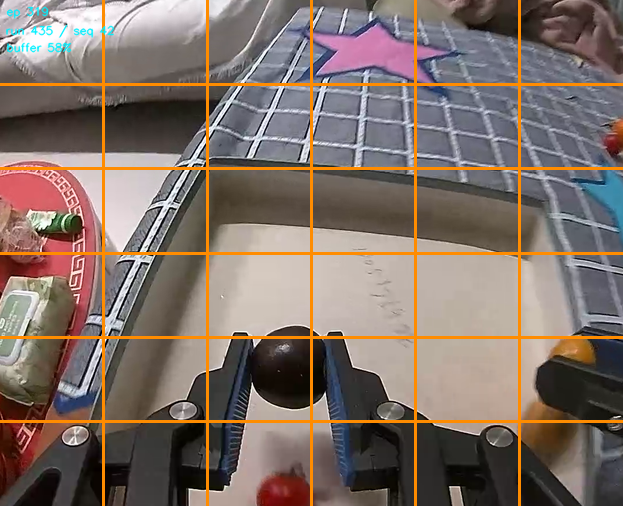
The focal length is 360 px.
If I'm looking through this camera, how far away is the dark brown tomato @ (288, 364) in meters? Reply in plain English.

Its depth is about 0.106 meters.

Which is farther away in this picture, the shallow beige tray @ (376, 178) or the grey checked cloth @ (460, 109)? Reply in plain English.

The grey checked cloth is further.

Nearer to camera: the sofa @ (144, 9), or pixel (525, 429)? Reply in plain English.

Pixel (525, 429), I think.

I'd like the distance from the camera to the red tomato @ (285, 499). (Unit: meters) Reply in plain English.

Its depth is about 0.108 meters.

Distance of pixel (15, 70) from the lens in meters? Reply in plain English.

Its depth is about 0.926 meters.

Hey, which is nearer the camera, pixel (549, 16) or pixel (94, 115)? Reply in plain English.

Pixel (549, 16), by the look of it.

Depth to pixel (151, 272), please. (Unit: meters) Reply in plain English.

I'd say 0.155 meters.

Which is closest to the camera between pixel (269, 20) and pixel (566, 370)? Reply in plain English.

That would be pixel (566, 370).

